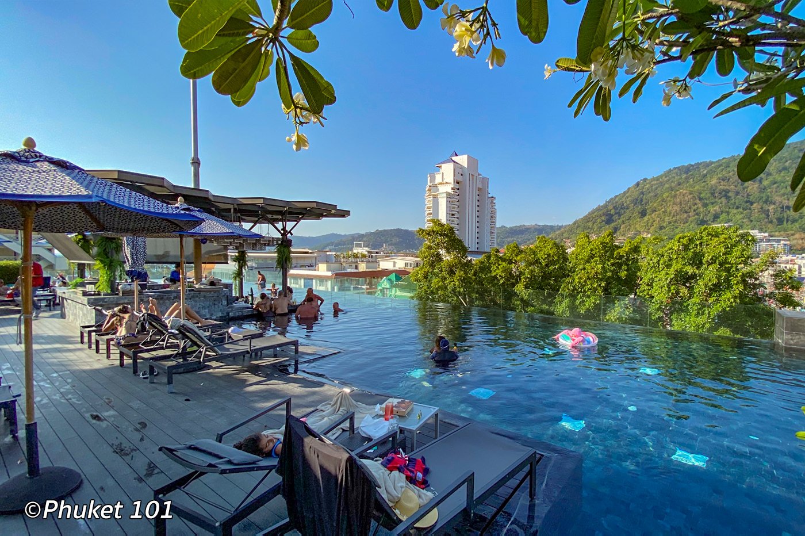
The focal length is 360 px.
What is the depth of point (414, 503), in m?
2.396
